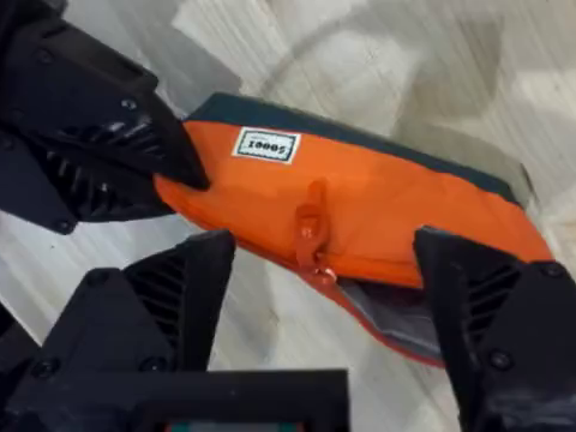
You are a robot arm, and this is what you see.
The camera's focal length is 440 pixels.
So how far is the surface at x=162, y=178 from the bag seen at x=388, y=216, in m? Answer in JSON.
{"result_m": 0.120}

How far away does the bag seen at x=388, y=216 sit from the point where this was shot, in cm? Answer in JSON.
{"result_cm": 22.2}

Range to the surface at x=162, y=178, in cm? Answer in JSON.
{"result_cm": 23.7}

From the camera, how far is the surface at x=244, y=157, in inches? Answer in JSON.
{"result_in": 10.0}

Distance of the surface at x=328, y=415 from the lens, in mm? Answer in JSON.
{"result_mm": 95}

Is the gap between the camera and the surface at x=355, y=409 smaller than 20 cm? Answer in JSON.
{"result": false}

